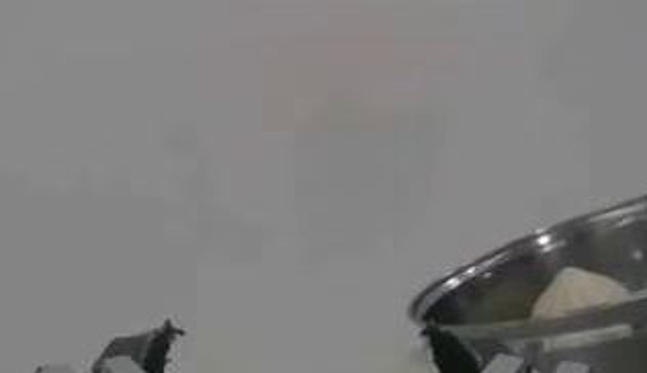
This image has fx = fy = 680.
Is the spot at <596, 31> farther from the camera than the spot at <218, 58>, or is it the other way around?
the spot at <596, 31>
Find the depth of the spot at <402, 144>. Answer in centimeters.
75.8cm
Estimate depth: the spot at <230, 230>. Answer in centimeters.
68.6cm
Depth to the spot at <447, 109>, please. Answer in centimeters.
77.6cm
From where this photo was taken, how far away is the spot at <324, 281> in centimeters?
71.6cm
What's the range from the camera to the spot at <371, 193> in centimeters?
74.3cm
